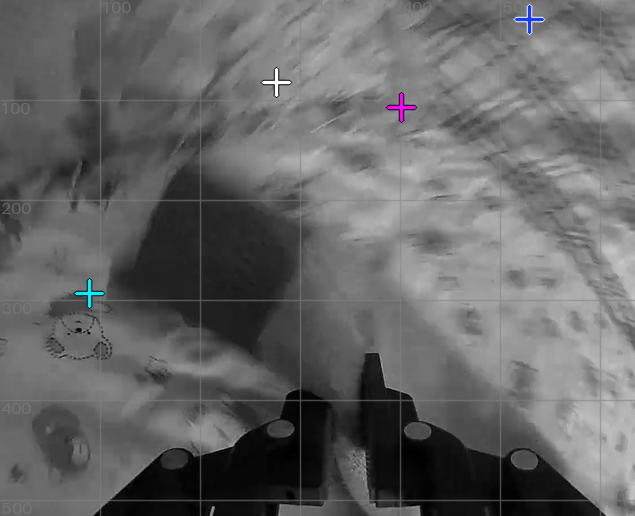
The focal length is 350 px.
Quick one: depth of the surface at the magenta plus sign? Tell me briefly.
Close to 0.273 metres.
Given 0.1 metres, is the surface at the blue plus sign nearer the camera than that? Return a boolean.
false
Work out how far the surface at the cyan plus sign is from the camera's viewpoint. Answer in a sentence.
I'd estimate 0.124 metres.
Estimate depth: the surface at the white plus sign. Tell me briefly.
Around 0.171 metres.
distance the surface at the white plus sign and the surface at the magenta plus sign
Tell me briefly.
Approximately 0.142 metres.
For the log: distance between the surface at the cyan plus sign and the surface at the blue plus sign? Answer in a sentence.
I get 0.349 metres.
